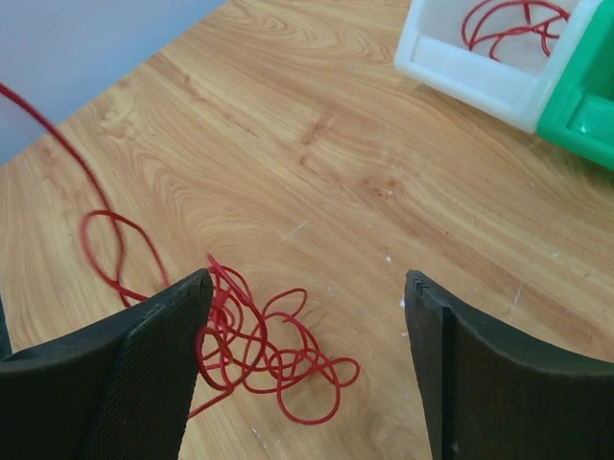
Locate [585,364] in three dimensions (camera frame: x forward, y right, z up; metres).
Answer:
(0.065, 0.046, -0.022)

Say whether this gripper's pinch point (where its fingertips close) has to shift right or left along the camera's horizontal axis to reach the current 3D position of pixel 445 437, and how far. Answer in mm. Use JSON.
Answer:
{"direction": "right", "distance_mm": 33}

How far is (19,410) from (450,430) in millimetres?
85

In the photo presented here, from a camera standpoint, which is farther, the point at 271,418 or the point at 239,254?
the point at 239,254

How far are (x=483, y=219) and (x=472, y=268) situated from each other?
0.110ft

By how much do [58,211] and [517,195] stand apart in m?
0.400

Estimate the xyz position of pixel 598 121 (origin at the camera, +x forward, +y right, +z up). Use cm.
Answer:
(19.9, 14.7, 5.5)

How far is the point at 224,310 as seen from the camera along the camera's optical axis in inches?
10.36

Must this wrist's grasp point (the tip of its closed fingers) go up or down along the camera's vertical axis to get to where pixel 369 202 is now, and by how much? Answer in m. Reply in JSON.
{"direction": "up", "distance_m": 0.037}

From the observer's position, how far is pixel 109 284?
319 millimetres

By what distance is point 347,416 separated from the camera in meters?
0.204

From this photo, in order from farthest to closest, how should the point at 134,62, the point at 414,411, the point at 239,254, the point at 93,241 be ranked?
1. the point at 134,62
2. the point at 93,241
3. the point at 239,254
4. the point at 414,411

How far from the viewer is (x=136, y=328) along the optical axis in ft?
0.304

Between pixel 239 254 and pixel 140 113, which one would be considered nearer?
pixel 239 254

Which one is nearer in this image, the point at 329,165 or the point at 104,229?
the point at 329,165

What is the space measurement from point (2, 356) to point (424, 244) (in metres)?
0.347

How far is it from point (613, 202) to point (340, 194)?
0.162 metres

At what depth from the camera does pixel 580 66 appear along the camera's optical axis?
20.0 cm

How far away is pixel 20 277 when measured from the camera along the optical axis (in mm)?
365

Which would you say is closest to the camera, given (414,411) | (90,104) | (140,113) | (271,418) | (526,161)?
(414,411)

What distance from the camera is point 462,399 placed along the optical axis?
8.7 cm

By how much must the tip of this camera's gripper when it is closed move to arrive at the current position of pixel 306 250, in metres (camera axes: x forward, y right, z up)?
(0.122, -0.001, 0.005)

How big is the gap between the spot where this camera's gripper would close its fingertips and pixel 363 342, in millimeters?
90

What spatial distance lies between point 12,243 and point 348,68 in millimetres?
354

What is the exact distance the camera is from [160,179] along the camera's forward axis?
37.4 centimetres

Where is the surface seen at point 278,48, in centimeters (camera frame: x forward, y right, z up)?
(43.3, -2.9, 19.1)

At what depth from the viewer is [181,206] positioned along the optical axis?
343mm
